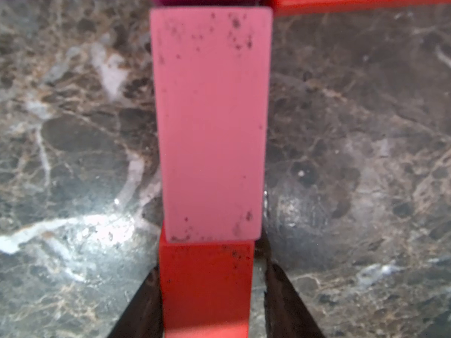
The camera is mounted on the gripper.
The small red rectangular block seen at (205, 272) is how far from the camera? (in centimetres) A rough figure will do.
8 centimetres, roughly.
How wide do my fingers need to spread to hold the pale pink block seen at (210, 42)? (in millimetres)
About 28 millimetres.
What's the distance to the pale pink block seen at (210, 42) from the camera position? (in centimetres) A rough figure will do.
Close to 6 centimetres.
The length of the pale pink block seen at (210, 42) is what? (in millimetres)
That's around 60 millimetres.
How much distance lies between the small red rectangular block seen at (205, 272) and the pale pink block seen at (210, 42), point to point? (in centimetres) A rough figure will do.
The distance is about 6 centimetres.
